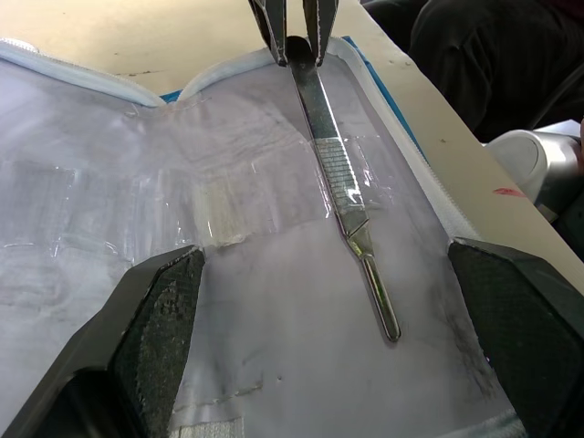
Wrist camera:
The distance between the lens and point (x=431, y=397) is 0.078 meters.
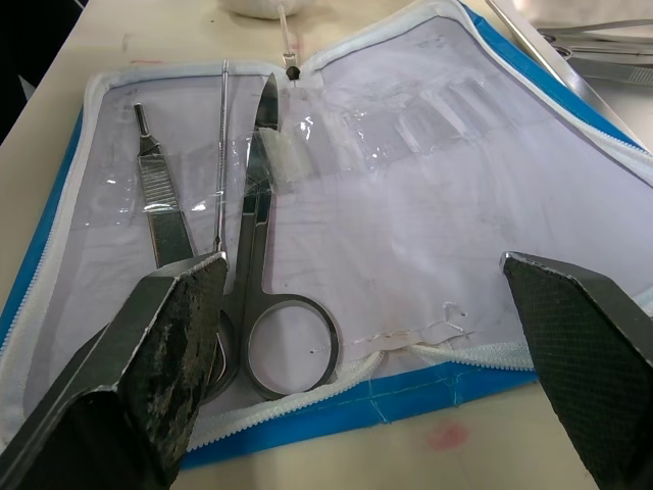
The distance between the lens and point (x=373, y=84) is 0.161 meters.
